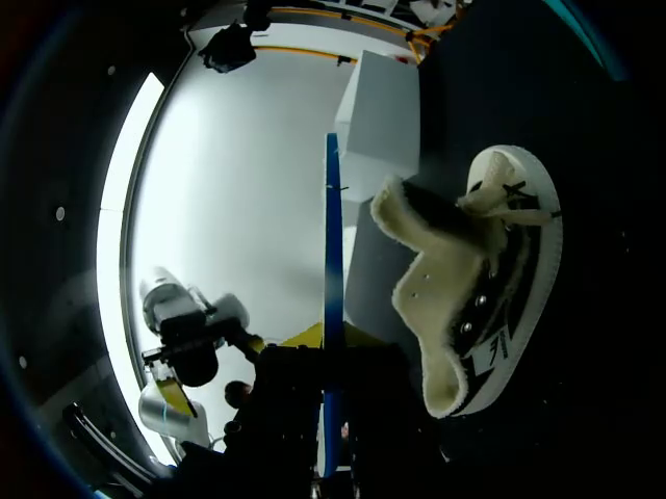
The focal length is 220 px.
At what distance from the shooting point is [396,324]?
36.6cm

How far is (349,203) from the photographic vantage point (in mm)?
1582

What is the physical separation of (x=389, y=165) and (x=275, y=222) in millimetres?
1258

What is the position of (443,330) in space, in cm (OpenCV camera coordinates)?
(6.5, 5.0, 11.2)

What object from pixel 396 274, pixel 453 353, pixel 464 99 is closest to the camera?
pixel 453 353

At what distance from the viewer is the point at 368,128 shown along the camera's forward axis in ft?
1.153

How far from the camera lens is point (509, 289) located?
10.9 cm

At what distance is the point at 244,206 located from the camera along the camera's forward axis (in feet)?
4.845

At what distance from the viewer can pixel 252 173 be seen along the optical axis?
1.472 metres

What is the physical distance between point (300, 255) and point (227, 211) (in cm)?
63.0

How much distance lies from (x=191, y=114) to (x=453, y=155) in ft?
6.656

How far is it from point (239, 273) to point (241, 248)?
0.184 metres

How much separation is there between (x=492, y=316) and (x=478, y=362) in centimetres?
3.6

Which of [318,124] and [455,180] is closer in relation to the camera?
[455,180]

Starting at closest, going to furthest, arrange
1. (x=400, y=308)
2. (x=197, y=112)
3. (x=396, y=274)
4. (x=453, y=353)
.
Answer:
(x=453, y=353), (x=400, y=308), (x=396, y=274), (x=197, y=112)

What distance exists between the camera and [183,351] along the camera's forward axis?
19.7 cm

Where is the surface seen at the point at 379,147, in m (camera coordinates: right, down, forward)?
(0.080, -0.176, 0.356)

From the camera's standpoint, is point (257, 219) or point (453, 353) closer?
point (453, 353)

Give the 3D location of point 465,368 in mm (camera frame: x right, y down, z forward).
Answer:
(91, 84, 114)

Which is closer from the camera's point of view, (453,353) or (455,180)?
(453,353)

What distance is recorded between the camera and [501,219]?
11.3cm

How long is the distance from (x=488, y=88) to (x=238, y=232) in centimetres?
158.2

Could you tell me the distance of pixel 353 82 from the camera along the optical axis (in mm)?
467
